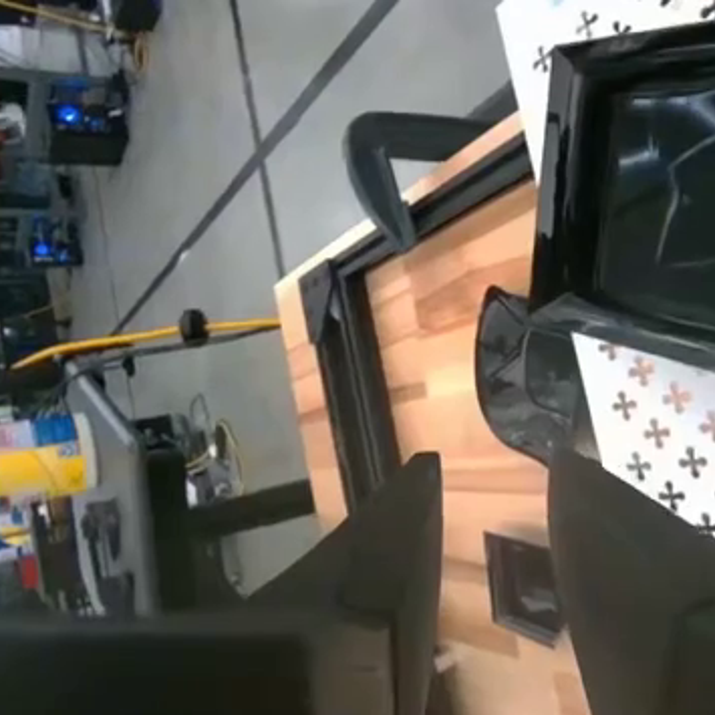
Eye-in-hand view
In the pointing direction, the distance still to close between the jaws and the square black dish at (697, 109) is 4.4 cm.
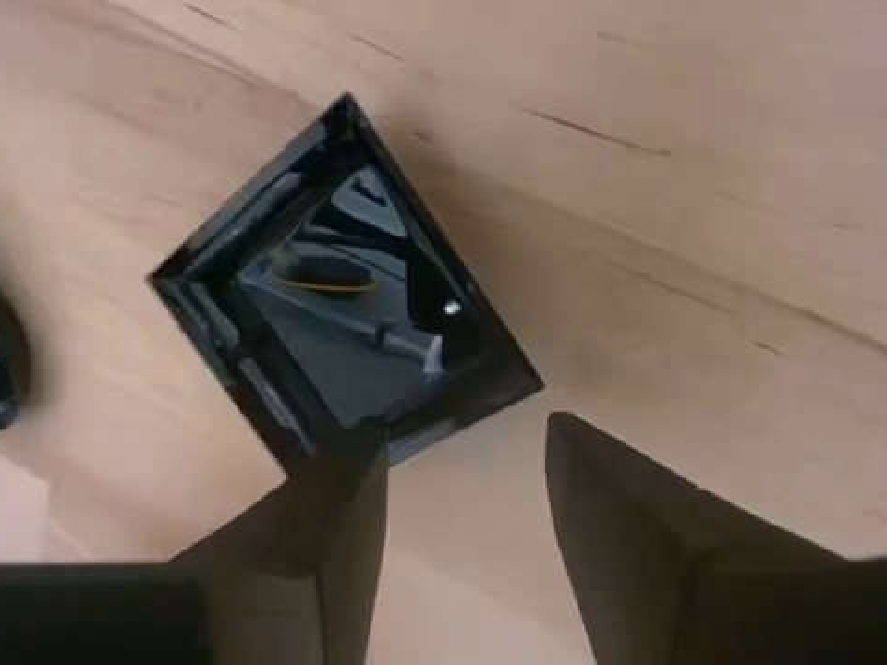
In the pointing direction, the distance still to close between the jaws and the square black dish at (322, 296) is 2.9 cm.
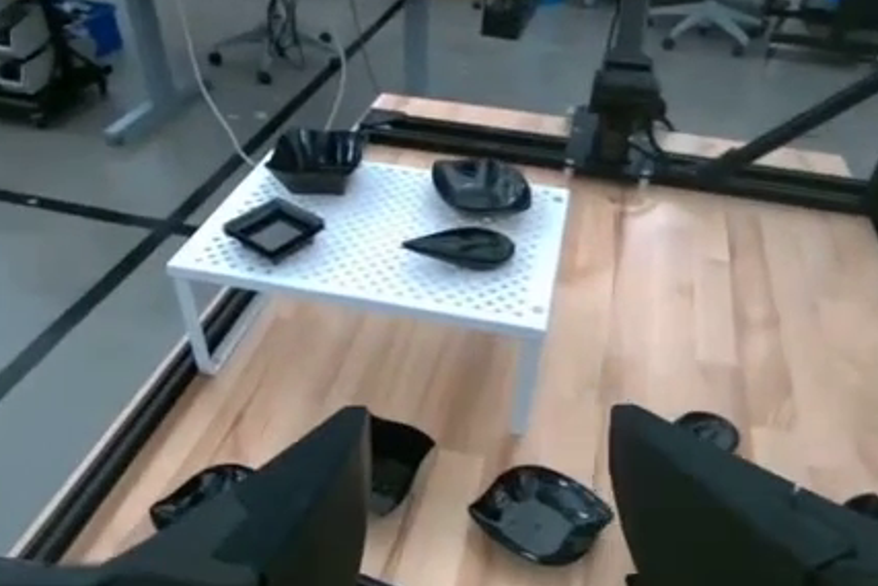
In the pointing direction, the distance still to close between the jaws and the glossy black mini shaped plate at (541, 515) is 33.2 cm.
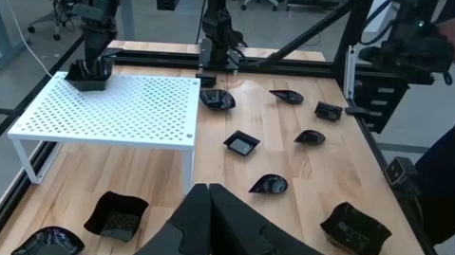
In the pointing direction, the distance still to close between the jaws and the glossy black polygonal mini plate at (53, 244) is 30.4 cm.
